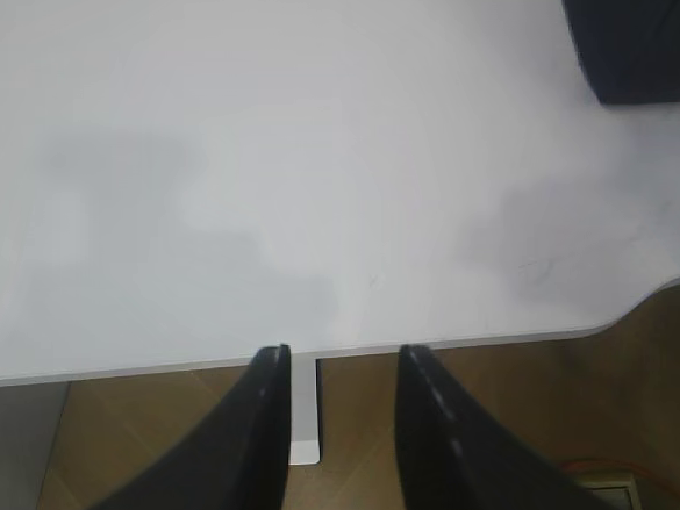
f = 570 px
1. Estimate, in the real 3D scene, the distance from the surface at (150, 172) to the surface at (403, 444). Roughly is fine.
32 centimetres.
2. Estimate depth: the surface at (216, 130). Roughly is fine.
39 centimetres.
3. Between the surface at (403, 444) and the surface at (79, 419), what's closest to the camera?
The surface at (403, 444).
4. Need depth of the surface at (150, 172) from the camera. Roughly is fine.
39 centimetres.
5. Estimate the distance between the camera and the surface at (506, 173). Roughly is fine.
35 centimetres.
